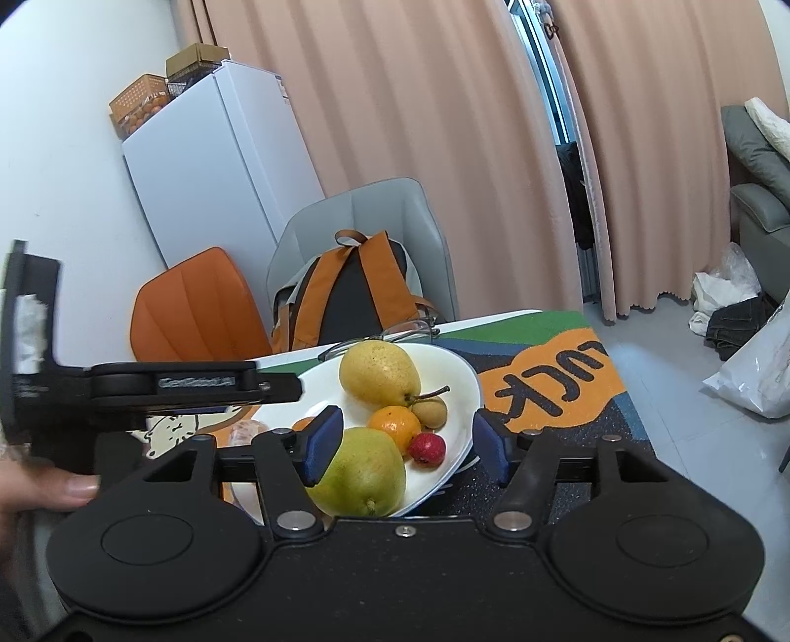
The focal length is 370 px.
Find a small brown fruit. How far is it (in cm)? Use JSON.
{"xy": [431, 410], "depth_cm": 26.6}
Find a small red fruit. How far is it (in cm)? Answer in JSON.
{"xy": [427, 448], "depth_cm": 23.3}
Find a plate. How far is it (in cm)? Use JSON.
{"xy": [459, 376], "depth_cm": 27.9}
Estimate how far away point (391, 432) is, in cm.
24.8
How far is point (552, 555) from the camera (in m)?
0.046
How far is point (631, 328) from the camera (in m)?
1.422
